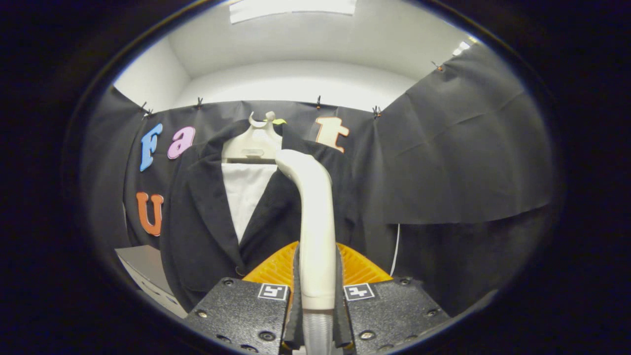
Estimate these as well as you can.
- How far is it from the dark suit jacket located at (202, 221) over to the spot at pixel (319, 107) (inches)? Leave out the unit.
= 37.0
- Which is at less depth: the dark suit jacket located at (202, 221) or the spot at pixel (226, 134)?
= dark suit jacket located at (202, 221)
- From this vantage point, how far off is the spot at pixel (248, 75) (inches)? Leave out the unit.
= 34.4
- Along the viewing direction, how far away is the spot at pixel (430, 146) (inches)? Leave out the unit.
= 19.8
- I need to know which is nearer the camera, the spot at pixel (425, 259) or the spot at pixel (322, 125).
= spot at pixel (425, 259)
- What depth would a depth sensor at the camera report for the spot at pixel (367, 146) (inches)? Leave out the unit.
= 36.0
- Estimate how far the spot at pixel (425, 259) lies from the spot at pixel (248, 75) in the physical scene. Report lengths in inches. Leave out the unit.
= 68.9
